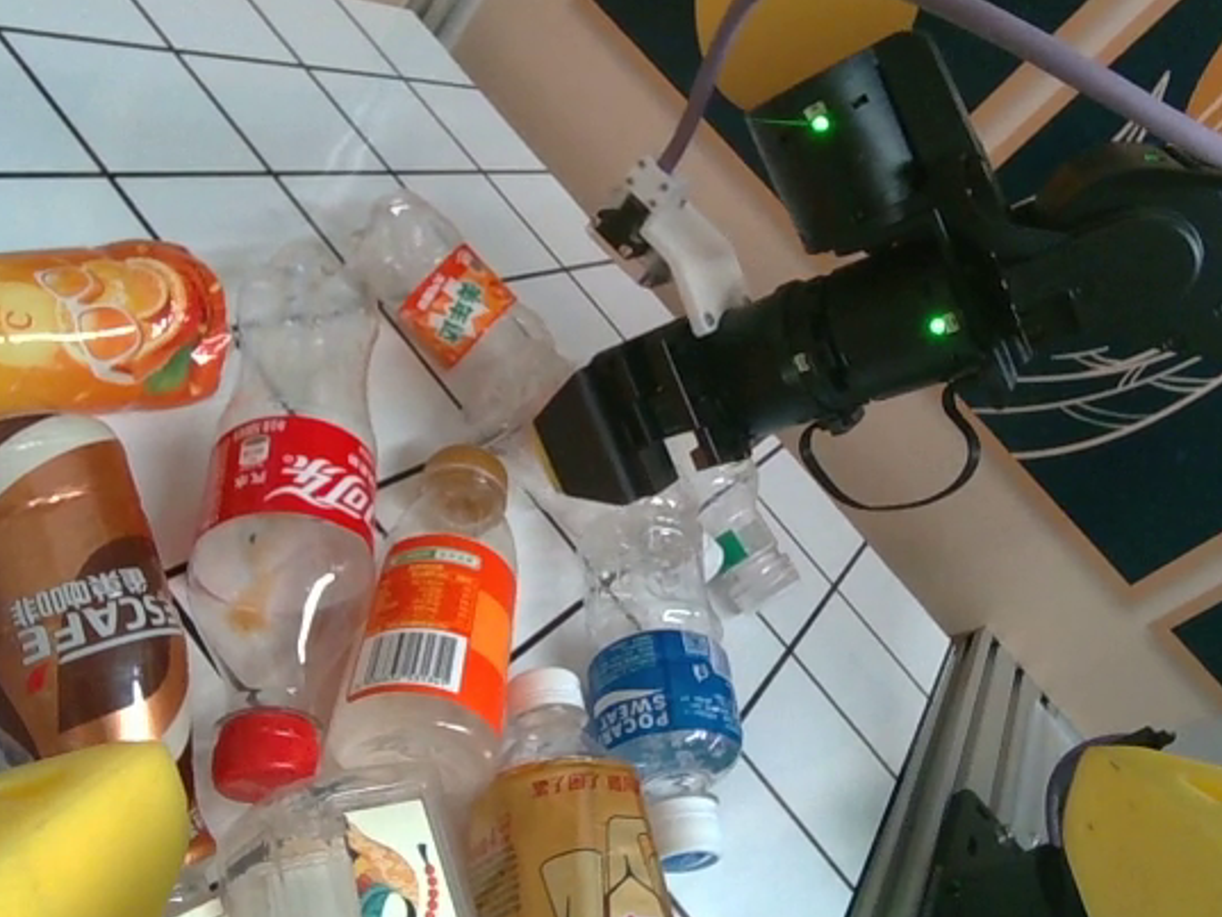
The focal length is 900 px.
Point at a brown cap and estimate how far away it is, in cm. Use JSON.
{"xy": [463, 456], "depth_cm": 40.3}
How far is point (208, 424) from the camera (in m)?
0.376
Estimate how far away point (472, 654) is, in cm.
30.9
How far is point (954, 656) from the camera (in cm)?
70.5
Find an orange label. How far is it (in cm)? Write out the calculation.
Pixel: (438, 638)
Edges: (372, 611), (510, 640)
Span in pixels = sqrt((510 - 372)^2 + (640 - 611)^2) = 141 px
Physical span: about 5.1 cm
Depth = focal length * physical span / span in pixels = 900 * 5.1 / 141 = 32.6 cm
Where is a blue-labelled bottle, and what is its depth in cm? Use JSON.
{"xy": [658, 681], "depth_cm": 37.1}
